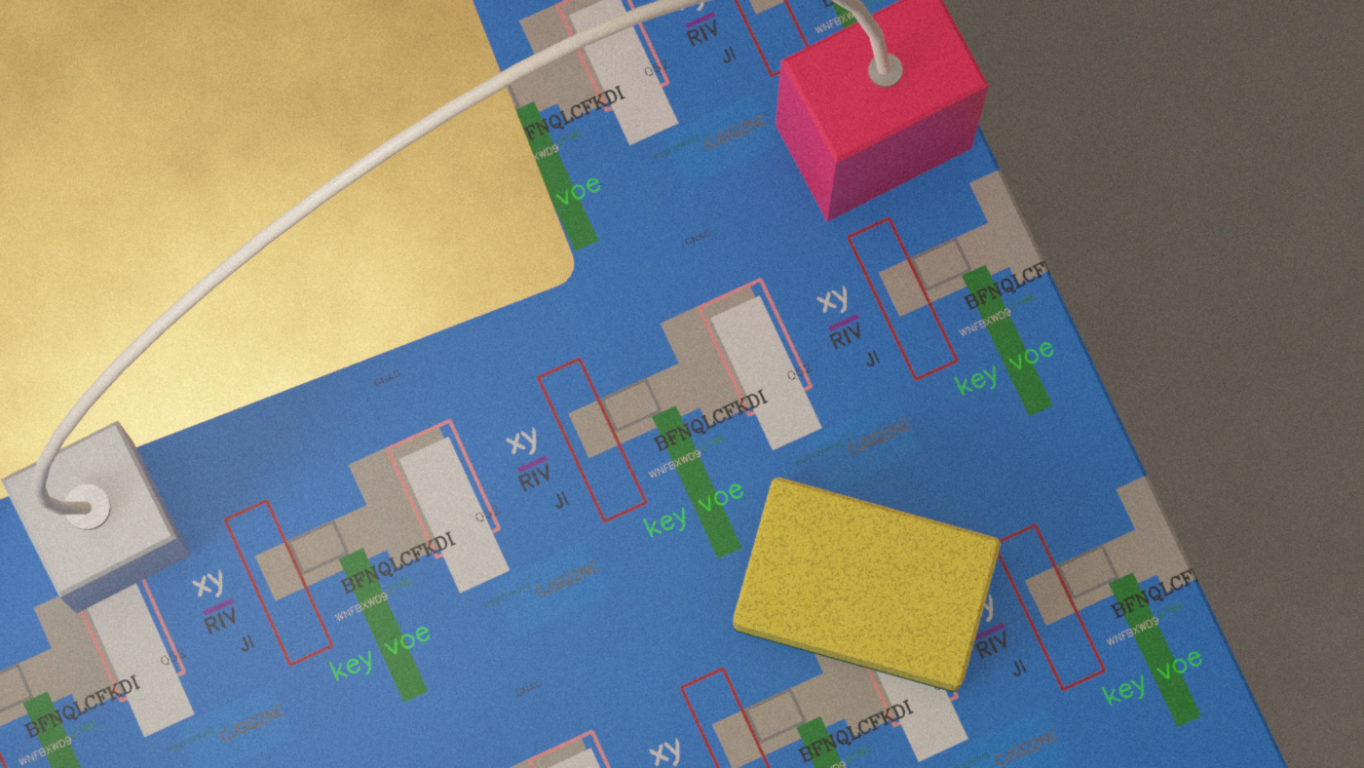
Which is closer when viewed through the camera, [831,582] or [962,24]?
[831,582]

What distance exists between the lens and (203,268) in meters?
2.347

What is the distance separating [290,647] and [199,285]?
35.6 centimetres

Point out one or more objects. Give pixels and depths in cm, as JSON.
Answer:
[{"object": "sponge", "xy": [866, 585], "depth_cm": 229.0}]

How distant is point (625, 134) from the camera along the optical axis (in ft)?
7.737

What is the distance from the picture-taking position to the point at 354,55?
2.364 metres

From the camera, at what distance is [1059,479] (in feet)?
7.648

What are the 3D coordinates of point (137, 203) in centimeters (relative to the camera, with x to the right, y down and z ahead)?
(-26.2, -8.7, 235.3)

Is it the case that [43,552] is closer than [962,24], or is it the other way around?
[43,552]

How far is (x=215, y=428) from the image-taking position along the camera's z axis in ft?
7.661

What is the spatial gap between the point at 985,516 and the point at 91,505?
0.423 metres

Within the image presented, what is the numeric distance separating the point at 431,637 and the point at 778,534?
17.3cm

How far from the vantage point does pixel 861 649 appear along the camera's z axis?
2.285 m

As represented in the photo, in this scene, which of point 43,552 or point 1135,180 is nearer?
point 43,552

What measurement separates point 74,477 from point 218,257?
0.481 ft

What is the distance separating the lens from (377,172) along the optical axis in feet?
7.727

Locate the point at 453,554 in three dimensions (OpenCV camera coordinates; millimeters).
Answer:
(-109, 81, 2325)

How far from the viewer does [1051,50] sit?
129.36 inches
